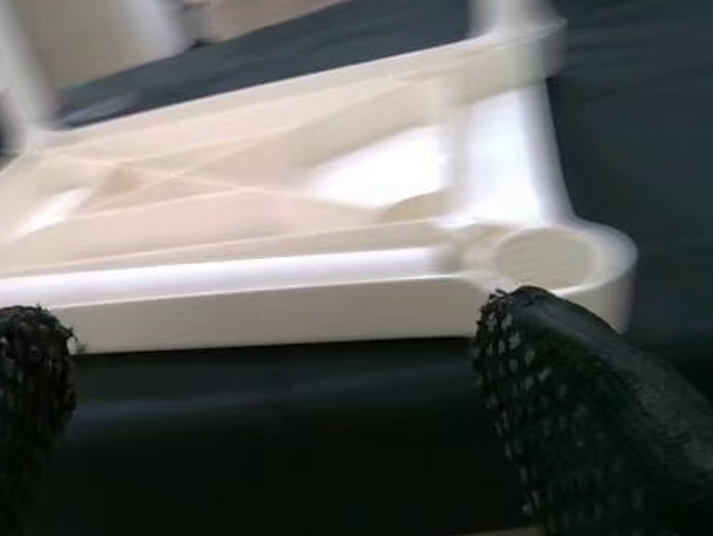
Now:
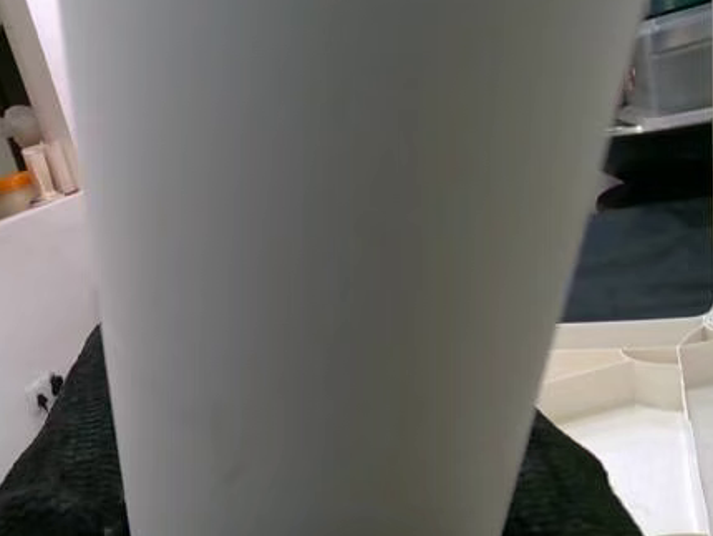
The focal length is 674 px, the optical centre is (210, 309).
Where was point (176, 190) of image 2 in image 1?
out of view
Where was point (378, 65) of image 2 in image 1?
out of view
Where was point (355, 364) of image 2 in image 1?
out of view
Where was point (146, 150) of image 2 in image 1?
out of view
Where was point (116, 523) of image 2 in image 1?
on the gripper
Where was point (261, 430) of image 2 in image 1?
out of view
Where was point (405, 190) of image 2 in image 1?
out of view
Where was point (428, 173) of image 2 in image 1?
out of view
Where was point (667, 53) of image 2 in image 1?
out of view
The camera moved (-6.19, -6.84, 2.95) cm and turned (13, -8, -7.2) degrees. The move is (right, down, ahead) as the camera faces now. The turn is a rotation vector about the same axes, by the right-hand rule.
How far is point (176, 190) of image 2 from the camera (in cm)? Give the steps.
In image 1: out of view, so can't triangulate
Depth ≈ 5.3 cm
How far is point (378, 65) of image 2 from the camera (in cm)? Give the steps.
In image 1: out of view, so can't triangulate
Depth ≈ 4.5 cm
